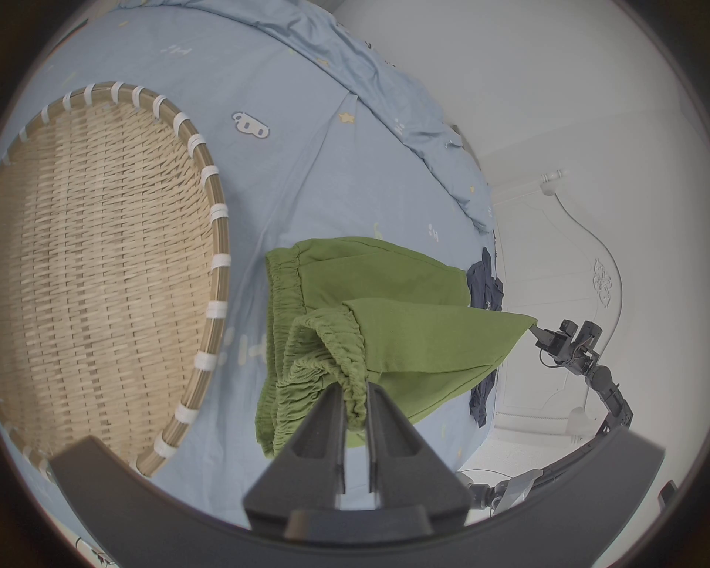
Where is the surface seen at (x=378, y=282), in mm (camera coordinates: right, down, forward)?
(31, -3, 254)

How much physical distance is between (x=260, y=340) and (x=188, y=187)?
0.468 ft

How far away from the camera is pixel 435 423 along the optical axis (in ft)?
1.124

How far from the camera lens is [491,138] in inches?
42.35

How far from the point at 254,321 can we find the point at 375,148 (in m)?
0.365

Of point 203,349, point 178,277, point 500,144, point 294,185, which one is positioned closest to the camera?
point 203,349

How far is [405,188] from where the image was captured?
0.372m

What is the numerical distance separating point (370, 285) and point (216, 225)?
186mm

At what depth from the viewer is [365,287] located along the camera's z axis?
238mm

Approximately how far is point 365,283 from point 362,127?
319 millimetres

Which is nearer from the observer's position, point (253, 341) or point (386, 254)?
point (253, 341)

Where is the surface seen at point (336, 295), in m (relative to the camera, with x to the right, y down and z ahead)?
(-0.020, 0.012, 0.204)

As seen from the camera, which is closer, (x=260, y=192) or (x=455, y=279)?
(x=260, y=192)

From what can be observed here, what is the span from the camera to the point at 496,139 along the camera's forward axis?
1.072m

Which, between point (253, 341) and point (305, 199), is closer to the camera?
point (253, 341)

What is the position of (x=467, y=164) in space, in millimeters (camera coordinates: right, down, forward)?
(427, -454, 586)

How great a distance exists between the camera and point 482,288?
0.613 meters

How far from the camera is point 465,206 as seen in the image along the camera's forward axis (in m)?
0.612

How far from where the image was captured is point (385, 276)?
0.872 ft

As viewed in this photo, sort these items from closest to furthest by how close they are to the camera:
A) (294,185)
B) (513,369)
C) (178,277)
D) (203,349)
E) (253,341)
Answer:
(203,349) < (178,277) < (253,341) < (294,185) < (513,369)

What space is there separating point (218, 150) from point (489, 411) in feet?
3.669

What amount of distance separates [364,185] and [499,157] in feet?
5.450

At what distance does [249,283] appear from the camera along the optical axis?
0.163m
